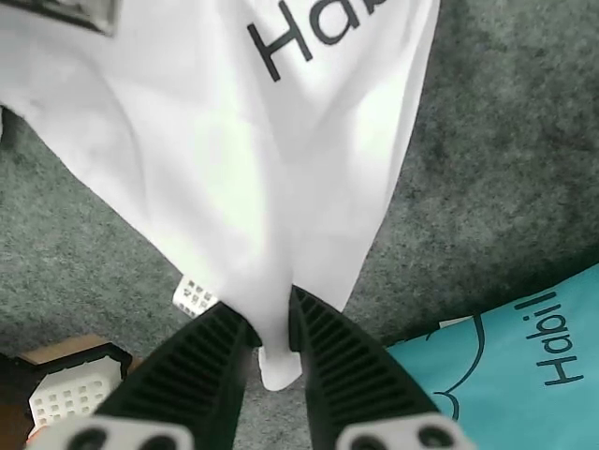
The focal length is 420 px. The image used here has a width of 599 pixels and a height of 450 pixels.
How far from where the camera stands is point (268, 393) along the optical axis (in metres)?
0.27

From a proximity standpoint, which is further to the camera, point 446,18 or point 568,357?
point 568,357

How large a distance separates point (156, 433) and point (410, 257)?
0.17m

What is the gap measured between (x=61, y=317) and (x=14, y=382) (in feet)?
0.21

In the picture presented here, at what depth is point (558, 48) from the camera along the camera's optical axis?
17.0cm

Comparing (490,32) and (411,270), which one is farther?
(411,270)

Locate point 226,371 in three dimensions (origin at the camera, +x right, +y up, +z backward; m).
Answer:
(-0.018, -0.033, -0.095)

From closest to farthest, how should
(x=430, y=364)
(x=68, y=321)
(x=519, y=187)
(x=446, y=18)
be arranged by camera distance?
(x=446, y=18) < (x=519, y=187) < (x=430, y=364) < (x=68, y=321)

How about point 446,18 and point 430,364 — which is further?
point 430,364

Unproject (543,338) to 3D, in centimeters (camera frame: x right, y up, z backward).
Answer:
(11.5, -5.5, -20.7)

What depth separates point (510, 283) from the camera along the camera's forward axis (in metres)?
0.22

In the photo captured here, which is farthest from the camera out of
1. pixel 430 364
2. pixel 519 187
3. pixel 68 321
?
pixel 68 321

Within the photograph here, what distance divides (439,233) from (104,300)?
0.19 meters

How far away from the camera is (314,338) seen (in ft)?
0.35

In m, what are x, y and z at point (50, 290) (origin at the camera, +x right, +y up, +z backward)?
(-0.144, -0.036, -0.236)

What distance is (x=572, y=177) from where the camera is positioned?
195mm

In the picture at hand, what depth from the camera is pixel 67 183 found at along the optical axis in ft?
0.68

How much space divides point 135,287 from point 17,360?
0.10m

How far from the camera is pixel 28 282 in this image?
0.769ft

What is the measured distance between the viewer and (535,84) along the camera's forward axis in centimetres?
17.7

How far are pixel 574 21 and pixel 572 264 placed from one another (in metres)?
0.12

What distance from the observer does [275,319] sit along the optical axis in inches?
5.01

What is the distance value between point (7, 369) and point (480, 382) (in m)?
0.28
